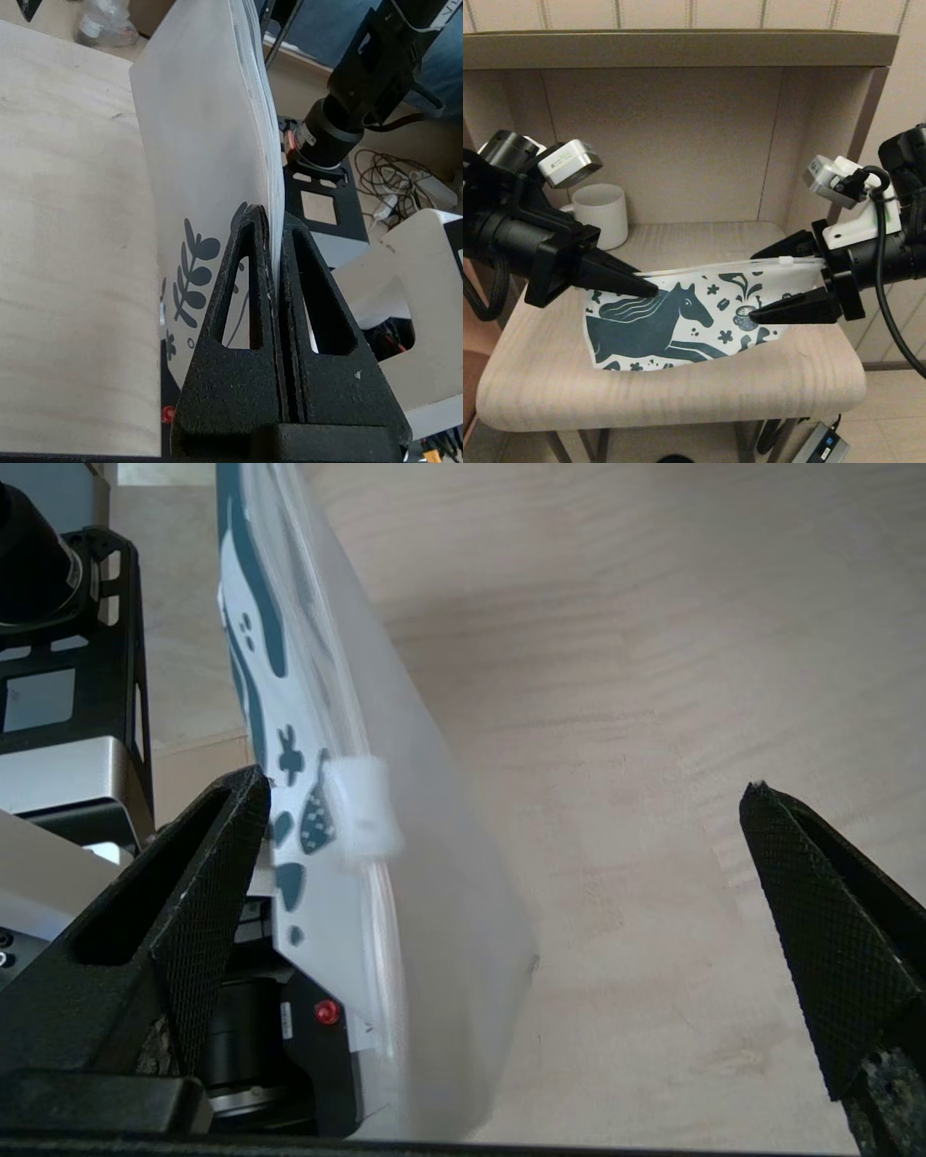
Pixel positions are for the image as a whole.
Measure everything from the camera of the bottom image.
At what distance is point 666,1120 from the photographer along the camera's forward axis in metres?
0.188

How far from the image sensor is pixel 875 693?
0.822ft

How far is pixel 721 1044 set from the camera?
196 millimetres

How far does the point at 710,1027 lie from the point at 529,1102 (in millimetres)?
63

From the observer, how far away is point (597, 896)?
22.2 cm

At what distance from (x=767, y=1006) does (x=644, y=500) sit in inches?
9.39

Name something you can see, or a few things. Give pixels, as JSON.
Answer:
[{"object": "slider", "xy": [361, 810]}]

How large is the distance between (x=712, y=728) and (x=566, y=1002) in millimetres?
124

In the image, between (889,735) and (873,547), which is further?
(873,547)

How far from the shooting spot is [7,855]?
32.5 cm

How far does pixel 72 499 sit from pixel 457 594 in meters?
1.521

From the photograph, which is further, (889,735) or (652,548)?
(652,548)

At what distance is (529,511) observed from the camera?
0.307m

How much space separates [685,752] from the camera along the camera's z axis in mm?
246

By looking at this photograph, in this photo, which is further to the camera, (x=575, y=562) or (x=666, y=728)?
(x=575, y=562)

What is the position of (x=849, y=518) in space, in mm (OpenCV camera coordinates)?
(178, -135, 287)

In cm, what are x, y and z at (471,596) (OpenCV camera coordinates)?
(0.4, -9.9, 28.8)

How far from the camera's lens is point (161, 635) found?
4.406 feet
